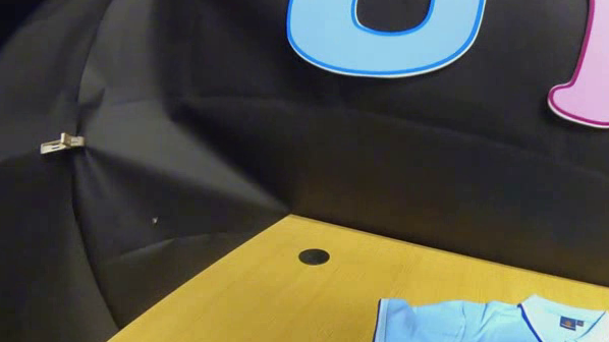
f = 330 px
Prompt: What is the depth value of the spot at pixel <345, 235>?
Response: 597 mm

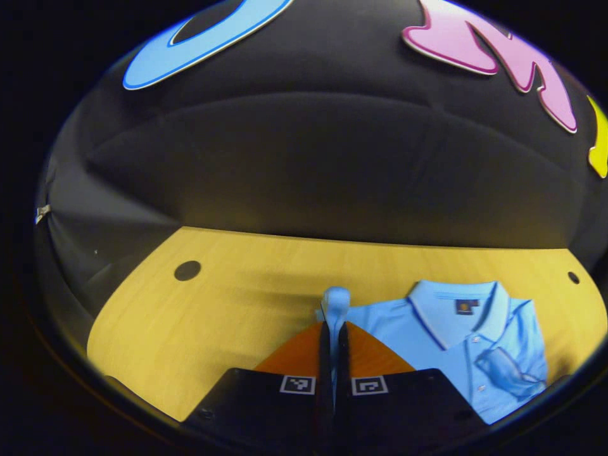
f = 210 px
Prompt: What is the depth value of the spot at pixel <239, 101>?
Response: 168 mm

